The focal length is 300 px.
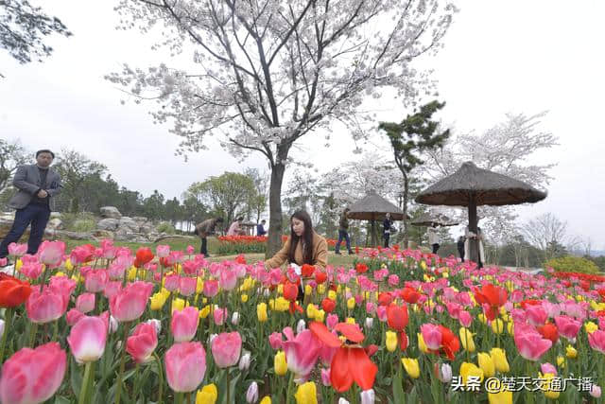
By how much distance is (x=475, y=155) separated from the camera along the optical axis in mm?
21938

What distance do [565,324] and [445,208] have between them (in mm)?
25436

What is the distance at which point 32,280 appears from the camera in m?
2.29

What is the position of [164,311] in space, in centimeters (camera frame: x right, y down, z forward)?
(-104, 83, 226)

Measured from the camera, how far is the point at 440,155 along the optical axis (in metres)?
22.8

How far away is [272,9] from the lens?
8.31m

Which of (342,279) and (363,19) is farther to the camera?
(363,19)

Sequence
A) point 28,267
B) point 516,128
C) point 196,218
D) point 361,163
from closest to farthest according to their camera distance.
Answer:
point 28,267 < point 516,128 < point 361,163 < point 196,218

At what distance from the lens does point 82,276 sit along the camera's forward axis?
2.39 meters

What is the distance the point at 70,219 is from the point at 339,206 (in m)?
21.5

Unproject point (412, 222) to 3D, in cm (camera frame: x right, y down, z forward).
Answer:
(727, 137, 1978)

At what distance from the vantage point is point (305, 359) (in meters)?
0.81

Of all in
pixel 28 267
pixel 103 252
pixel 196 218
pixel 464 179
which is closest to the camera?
pixel 28 267

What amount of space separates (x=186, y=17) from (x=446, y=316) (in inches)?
368

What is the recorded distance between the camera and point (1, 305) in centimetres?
96

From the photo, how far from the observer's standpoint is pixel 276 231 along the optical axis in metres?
8.84

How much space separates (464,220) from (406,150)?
788cm

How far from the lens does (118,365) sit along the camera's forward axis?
4.68 ft

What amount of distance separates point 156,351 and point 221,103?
32.5 ft

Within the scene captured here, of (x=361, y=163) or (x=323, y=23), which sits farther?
(x=361, y=163)

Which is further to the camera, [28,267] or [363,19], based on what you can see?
[363,19]

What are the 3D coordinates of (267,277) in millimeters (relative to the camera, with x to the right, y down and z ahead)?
(-282, 602, 2387)

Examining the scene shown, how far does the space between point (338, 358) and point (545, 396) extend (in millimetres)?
1219
